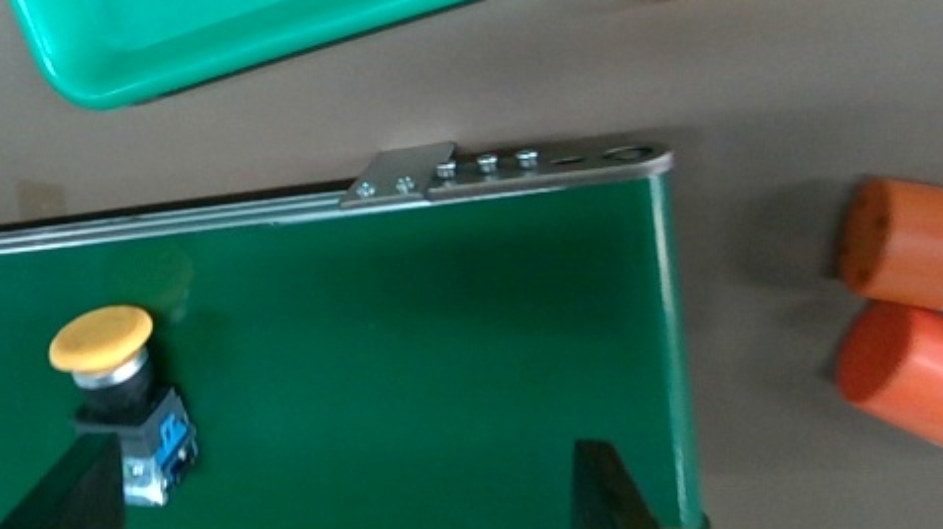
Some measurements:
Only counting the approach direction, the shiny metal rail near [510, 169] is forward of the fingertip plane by 0.110m.
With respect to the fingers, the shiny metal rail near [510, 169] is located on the right.
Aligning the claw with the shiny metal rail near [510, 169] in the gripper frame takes 0.048m to the right and 0.051m up.
